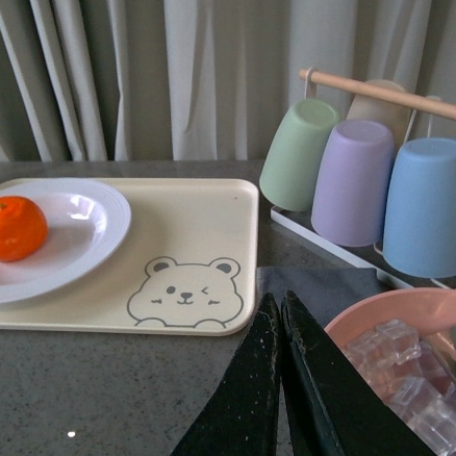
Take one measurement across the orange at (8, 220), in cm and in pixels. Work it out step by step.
Physical size ~ 7.1 cm
Edges: (8, 196), (8, 260)
Size in the image = 260 - 196 = 64 px
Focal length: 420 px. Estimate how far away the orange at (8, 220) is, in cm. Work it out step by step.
Distance from the camera = focal length * physical size / size in the image = 420 * 7.1 / 64 = 46.6 cm
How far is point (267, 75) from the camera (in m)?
0.608
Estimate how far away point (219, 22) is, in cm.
53.9
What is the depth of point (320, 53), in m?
0.549
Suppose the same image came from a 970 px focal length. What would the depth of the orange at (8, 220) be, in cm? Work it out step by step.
Distance from the camera = focal length * physical size / size in the image = 970 * 7.1 / 64 = 107.6 cm
